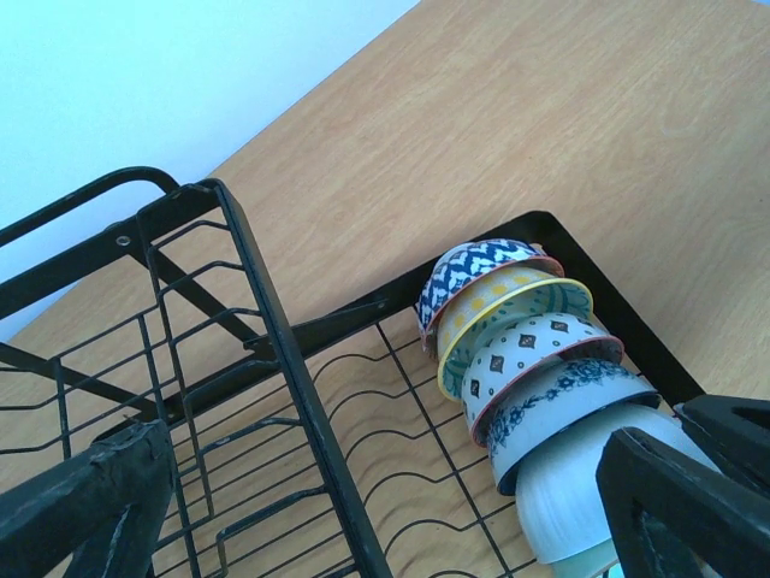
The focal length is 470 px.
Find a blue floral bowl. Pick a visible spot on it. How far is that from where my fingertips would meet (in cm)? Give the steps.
Where the fingertips would meet: pixel (384, 452), depth ≈ 9.5 cm
Blue floral bowl: pixel (566, 391), depth ≈ 26.4 cm
Forward = object depth - fingertip depth = 26.4 - 9.5 = 16.9 cm
Right of the fingertips ≈ 10.3 cm
Down from the fingertips ≈ 2.6 cm
Straight-line distance = √(forward² + right² + down²) = √(16.9² + 10.3² + 2.6²) = 20.0 cm
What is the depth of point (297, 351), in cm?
17.4
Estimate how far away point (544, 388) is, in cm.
27.3
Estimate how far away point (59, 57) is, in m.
0.394
